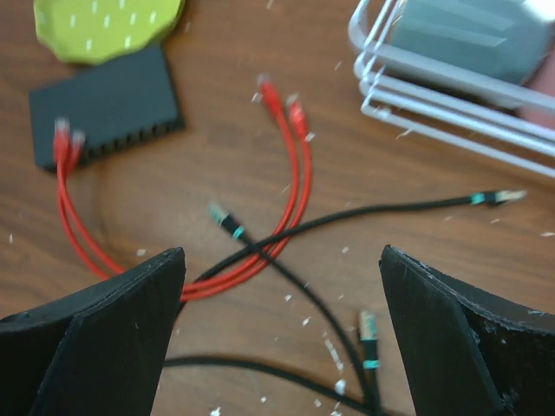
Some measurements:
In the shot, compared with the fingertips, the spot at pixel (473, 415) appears lower.
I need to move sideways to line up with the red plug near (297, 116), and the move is 15 mm to the right.
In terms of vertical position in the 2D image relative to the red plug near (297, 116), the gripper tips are further down.
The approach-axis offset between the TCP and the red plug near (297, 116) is 220 mm.
